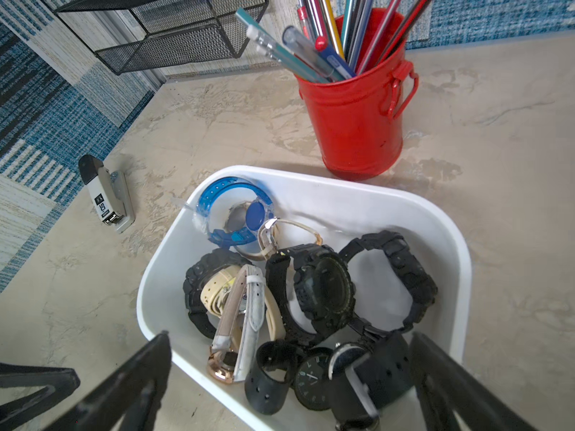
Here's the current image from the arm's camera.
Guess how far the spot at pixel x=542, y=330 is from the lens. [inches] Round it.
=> 7 inches
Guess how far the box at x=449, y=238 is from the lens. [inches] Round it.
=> 6 inches
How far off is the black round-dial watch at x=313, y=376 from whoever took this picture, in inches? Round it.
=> 7 inches
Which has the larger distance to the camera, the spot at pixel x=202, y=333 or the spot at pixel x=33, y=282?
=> the spot at pixel x=33, y=282
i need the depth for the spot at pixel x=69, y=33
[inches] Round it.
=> 20 inches
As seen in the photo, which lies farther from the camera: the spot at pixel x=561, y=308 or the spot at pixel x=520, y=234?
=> the spot at pixel x=520, y=234
